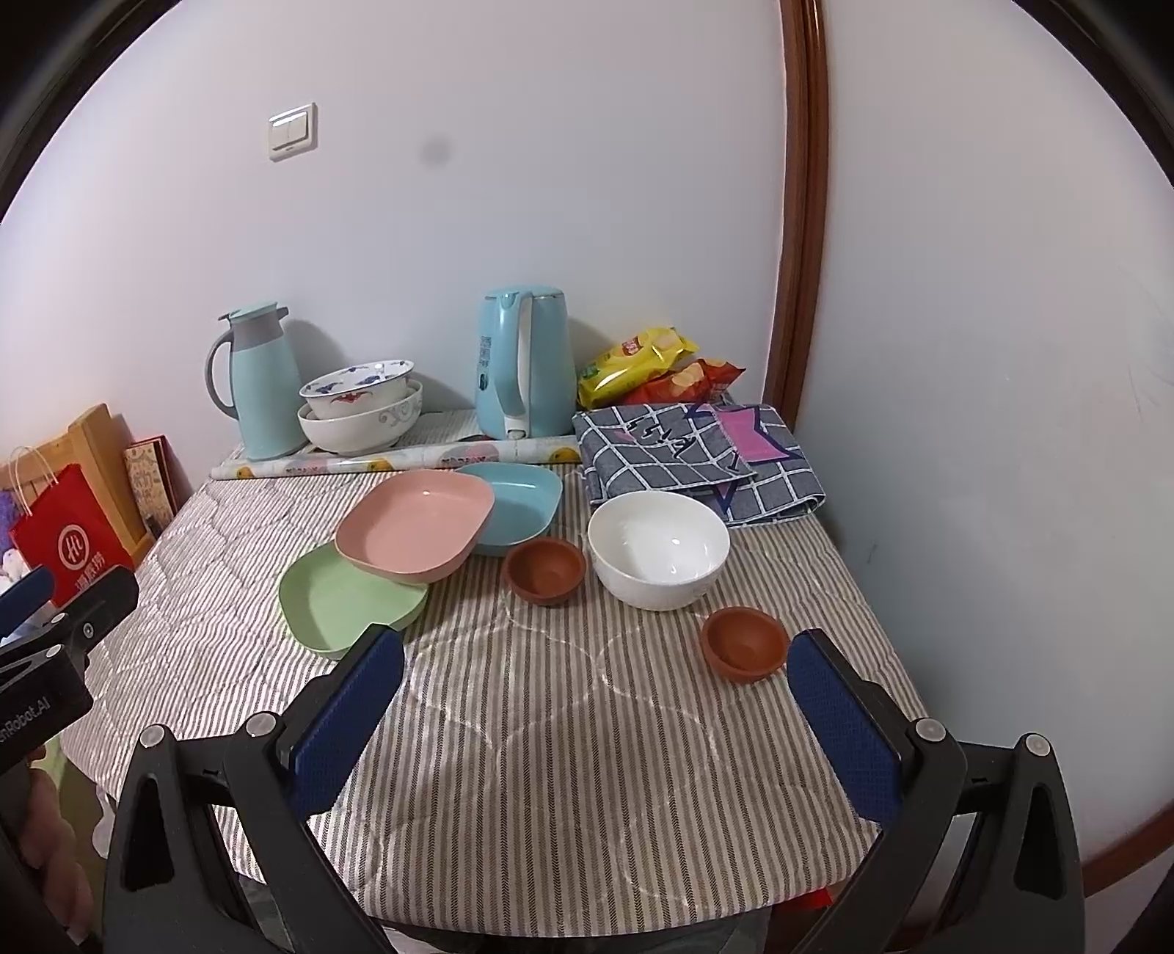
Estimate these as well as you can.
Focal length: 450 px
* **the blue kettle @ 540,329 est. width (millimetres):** 127
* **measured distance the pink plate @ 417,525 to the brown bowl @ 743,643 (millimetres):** 319
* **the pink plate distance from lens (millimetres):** 420
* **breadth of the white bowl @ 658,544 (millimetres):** 118
